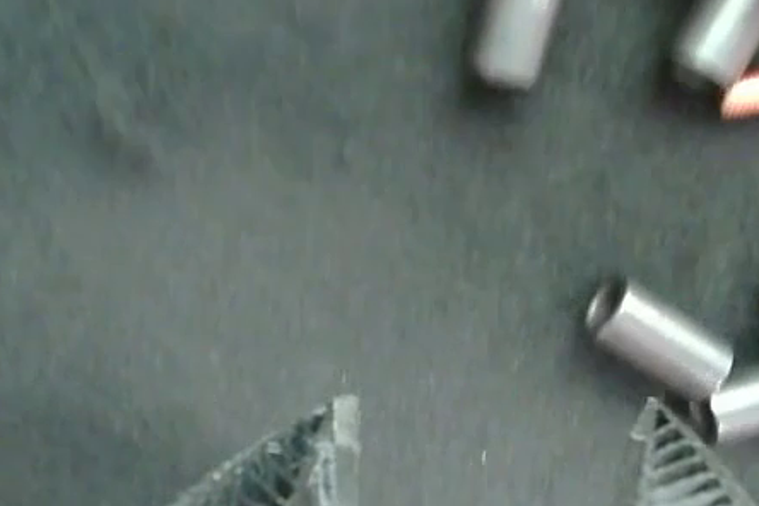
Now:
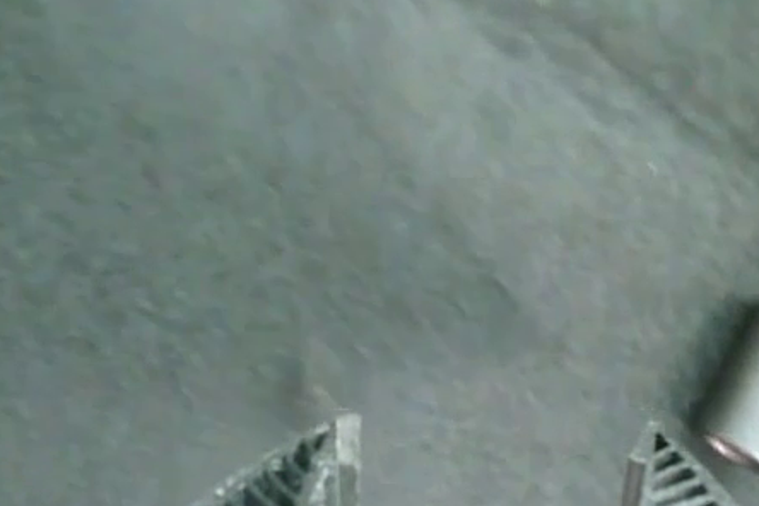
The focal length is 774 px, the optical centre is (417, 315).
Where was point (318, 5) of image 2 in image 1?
out of view
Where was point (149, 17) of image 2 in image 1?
out of view
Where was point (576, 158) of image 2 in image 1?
out of view
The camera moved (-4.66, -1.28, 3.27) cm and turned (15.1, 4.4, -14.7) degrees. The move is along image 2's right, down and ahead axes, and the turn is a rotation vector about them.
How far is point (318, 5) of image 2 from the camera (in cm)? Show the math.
Same point in image 1: out of view, so can't triangulate
Estimated depth ≈ 14.9 cm
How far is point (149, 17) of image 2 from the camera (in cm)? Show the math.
Same point in image 1: out of view, so can't triangulate
Estimated depth ≈ 14.6 cm
